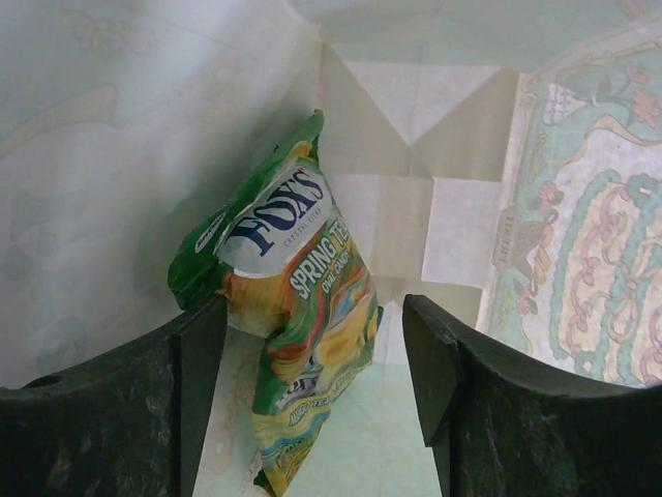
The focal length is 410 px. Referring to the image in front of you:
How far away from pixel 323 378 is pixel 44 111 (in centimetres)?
14.1

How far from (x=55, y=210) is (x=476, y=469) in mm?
130

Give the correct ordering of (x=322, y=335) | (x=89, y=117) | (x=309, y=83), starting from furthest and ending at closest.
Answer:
1. (x=309, y=83)
2. (x=322, y=335)
3. (x=89, y=117)

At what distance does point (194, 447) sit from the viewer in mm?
112

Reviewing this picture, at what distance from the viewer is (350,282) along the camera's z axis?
0.608ft

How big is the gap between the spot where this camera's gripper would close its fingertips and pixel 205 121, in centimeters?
8.4

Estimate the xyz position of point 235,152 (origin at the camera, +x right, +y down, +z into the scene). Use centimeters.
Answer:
(-4.4, -4.4, 18.2)

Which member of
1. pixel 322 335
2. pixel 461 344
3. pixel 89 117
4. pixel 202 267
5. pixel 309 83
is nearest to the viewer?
pixel 461 344

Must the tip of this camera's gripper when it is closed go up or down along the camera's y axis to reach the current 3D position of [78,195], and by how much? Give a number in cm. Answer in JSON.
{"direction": "up", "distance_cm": 3.5}

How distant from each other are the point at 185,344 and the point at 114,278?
0.054m

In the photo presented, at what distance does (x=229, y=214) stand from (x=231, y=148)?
0.042 m

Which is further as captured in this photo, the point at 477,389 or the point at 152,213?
the point at 152,213

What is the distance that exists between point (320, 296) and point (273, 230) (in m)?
0.033

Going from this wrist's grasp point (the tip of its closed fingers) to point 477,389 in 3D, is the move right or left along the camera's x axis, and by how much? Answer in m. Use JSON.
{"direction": "right", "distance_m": 0.034}

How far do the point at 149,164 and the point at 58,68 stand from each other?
4.0 cm

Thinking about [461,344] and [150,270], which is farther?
[150,270]

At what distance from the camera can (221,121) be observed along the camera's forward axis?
17.1cm

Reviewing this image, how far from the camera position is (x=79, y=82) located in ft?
0.389

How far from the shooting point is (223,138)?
0.572 feet

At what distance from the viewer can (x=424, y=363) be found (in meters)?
0.116

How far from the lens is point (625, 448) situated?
44 mm

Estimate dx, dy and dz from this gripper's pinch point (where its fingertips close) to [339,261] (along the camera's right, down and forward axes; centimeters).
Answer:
(1.0, -1.3, 2.9)

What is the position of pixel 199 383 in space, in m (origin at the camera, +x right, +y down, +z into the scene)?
(-0.038, 0.038, 0.115)

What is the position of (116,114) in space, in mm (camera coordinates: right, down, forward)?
(-70, -44, 130)

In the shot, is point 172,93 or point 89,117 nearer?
point 89,117

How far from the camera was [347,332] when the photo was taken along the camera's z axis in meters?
0.188

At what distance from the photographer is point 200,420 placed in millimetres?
116
